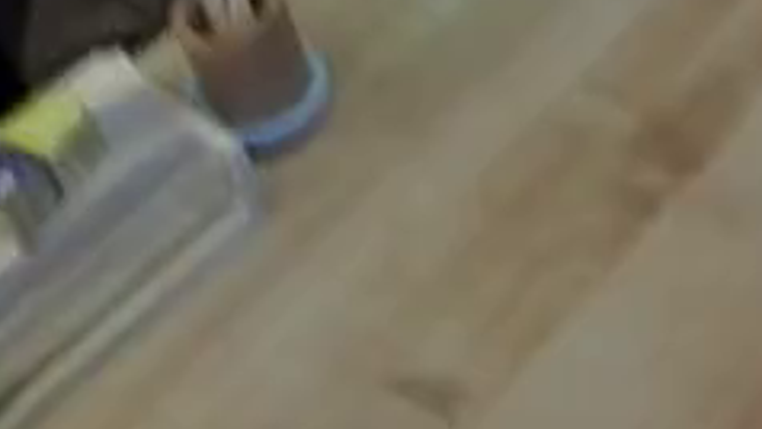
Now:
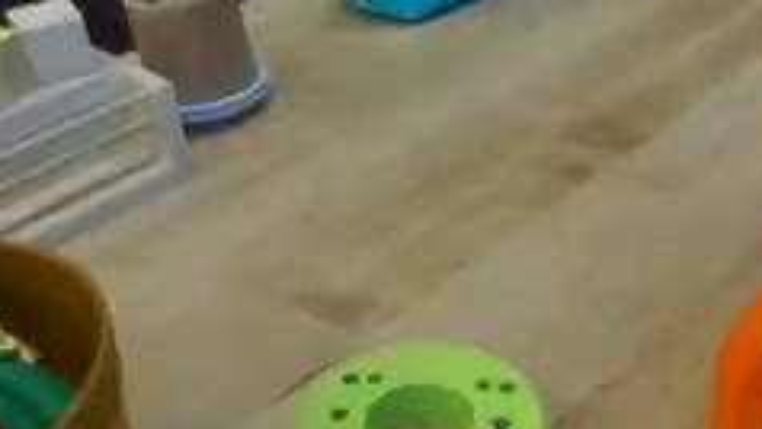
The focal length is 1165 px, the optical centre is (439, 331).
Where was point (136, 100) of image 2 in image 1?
[206, 164]
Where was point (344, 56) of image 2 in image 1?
[394, 25]
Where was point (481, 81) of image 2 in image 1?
[539, 69]
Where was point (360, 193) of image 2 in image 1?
[435, 238]
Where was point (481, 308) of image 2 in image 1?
[569, 393]
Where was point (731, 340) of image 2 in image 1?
out of view
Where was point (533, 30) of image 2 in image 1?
out of view
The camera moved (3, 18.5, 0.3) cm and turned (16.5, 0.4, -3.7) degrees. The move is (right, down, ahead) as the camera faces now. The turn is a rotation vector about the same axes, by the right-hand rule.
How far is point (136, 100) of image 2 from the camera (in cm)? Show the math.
In image 1: (206, 164)
Lens distortion: small
Corrected for the turn = (206, 164) rotated by (-16.5, -0.4, 3.7) degrees = (198, 487)
Disparity in y = 487 - 100 = 387 px
Pixels from centre = 487 - 331 = 156 px
Depth = (focal length * move down - pixels from centre * move ahead) / disparity = (1165 * 18.5 - 156 * 0.3) / 387 = (21552.5 - 46.8) / 387 = 21505.7 / 387 = 55.6 cm
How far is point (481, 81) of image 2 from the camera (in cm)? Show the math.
In image 1: (539, 69)
Lens distortion: small
Corrected for the turn = (539, 69) rotated by (-16.5, -0.4, 3.7) degrees = (534, 415)
Disparity in y = 415 - 81 = 334 px
Pixels from centre = 415 - 331 = 84 px
Depth = (focal length * move down - pixels from centre * move ahead) / disparity = (1165 * 18.5 - 84 * 0.3) / 334 = (21552.5 - 25.2) / 334 = 21527.3 / 334 = 64.5 cm
